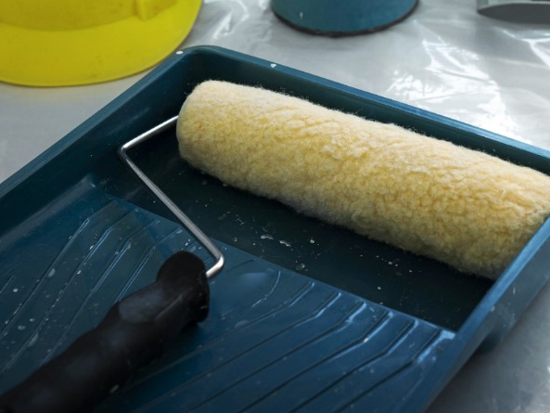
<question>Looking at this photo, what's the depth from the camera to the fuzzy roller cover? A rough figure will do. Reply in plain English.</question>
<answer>The fuzzy roller cover lies at roughly 93 cm from the camera.</answer>
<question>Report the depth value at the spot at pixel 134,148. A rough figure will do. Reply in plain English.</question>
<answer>In this image, the depth of the spot at pixel 134,148 is roughly 101 cm.</answer>
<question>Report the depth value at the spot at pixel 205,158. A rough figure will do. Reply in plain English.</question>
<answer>From the look of it, the spot at pixel 205,158 is 99 cm from the camera.</answer>
